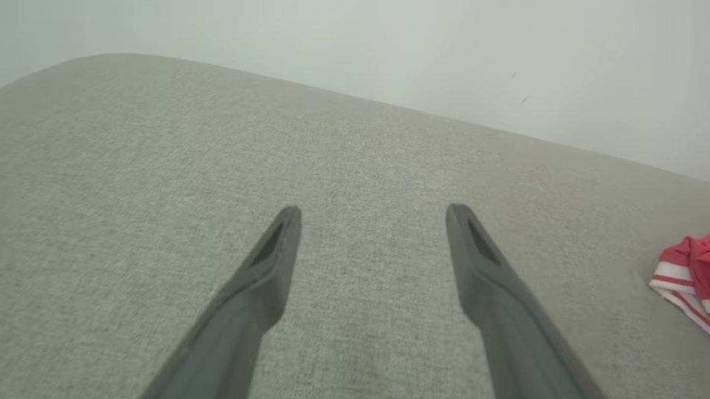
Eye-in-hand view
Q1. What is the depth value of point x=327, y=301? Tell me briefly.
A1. 179mm, roughly.

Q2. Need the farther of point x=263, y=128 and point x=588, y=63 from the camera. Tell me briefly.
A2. Probably point x=588, y=63.

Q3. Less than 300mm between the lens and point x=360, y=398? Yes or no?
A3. Yes.

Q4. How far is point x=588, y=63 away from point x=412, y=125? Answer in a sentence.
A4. I'd say 362mm.

